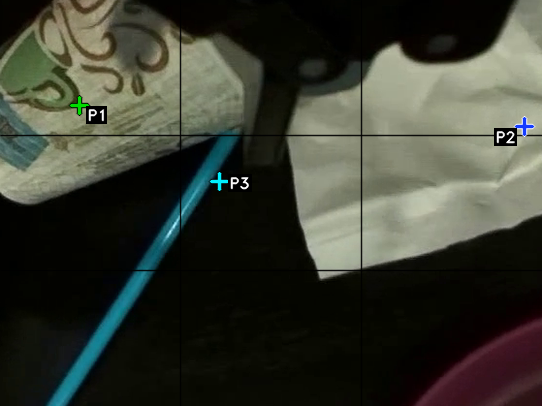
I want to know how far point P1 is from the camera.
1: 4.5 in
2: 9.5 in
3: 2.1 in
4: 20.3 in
2: 9.5 in
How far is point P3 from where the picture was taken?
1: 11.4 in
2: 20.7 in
1: 11.4 in
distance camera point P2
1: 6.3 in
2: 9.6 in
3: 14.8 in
2: 9.6 in
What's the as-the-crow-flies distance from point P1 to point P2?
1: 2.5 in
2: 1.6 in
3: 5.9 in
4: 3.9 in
3: 5.9 in
